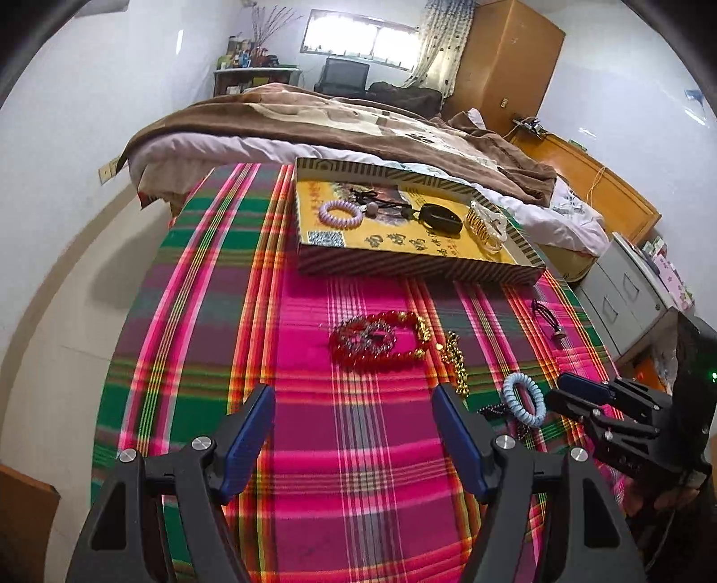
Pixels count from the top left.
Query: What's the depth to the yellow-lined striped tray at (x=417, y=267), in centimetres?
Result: roughly 26.5 centimetres
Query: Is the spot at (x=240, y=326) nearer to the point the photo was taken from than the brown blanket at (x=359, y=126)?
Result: yes
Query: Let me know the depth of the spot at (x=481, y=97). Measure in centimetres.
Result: roughly 151.8 centimetres
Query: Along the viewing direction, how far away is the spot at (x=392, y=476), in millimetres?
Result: roughly 150 millimetres
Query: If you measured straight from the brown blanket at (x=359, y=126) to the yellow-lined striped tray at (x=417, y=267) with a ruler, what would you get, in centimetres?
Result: roughly 95.2 centimetres
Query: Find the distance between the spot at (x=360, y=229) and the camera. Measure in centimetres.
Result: roughly 30.9 centimetres
